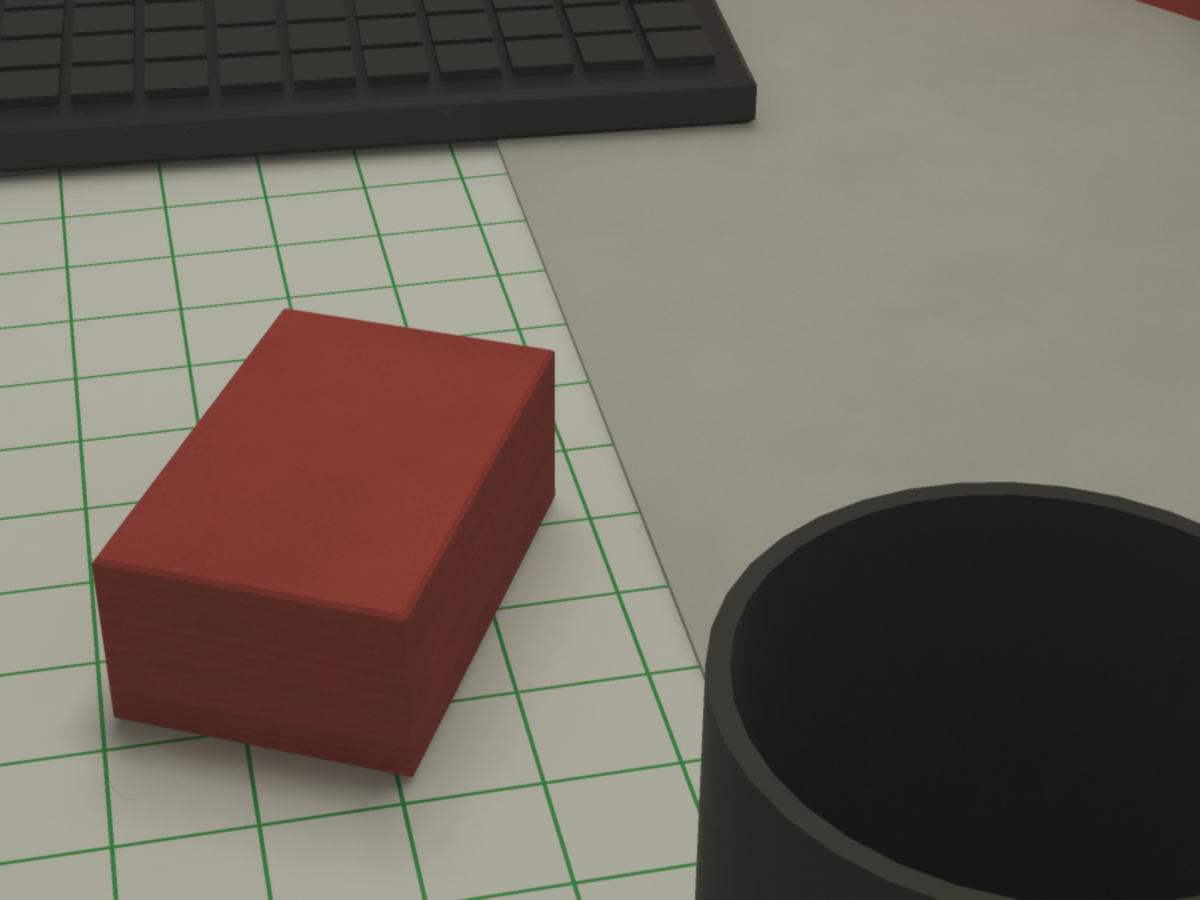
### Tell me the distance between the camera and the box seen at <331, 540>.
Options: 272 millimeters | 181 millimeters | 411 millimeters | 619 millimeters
411 millimeters

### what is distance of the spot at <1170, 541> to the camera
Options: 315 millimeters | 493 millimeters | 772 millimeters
315 millimeters

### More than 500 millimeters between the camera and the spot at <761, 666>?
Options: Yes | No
No

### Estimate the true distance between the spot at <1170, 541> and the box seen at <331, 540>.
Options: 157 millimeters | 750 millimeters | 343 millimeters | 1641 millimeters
157 millimeters

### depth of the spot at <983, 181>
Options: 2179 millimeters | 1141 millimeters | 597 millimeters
597 millimeters

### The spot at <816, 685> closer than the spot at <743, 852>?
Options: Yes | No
No

